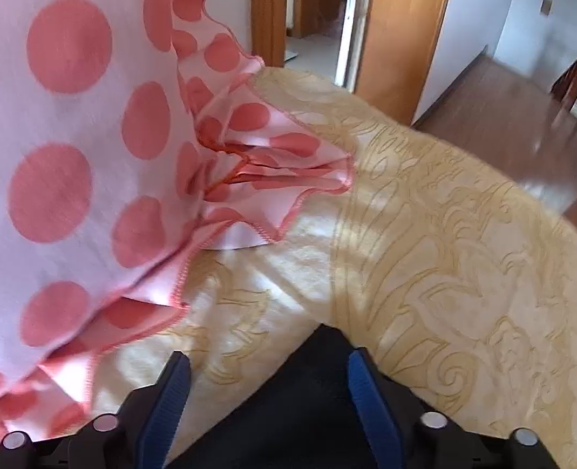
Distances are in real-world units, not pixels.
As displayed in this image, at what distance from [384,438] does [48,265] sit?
0.109m

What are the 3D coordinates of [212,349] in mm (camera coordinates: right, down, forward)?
(-29, 44, 121)

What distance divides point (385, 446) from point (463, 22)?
1.826 metres

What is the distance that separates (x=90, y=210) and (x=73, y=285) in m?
0.026

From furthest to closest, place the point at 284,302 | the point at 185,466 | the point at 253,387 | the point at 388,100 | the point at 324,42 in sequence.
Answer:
the point at 324,42 → the point at 388,100 → the point at 284,302 → the point at 253,387 → the point at 185,466

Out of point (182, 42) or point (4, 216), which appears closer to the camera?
point (4, 216)

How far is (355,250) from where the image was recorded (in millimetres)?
151

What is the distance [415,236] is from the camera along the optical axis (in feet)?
0.521

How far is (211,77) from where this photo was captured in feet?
0.587

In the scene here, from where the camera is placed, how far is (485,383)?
11.5 cm

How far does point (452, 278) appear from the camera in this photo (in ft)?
0.478

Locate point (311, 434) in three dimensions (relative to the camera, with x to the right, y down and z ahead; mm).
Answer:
(9, 69, 102)

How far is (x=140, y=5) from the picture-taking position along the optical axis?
0.272 feet

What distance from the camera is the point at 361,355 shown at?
104 mm

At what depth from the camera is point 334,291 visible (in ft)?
0.454

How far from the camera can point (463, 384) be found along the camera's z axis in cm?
11.5

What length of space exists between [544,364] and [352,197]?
135 millimetres

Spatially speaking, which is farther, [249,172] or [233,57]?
[233,57]

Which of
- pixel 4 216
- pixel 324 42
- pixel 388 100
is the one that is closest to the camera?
pixel 4 216

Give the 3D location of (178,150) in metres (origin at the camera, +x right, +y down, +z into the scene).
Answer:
(-0.045, -0.035, 0.129)

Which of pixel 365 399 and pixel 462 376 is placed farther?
pixel 462 376

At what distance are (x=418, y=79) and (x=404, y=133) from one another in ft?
3.889

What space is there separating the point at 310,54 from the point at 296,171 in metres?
2.225
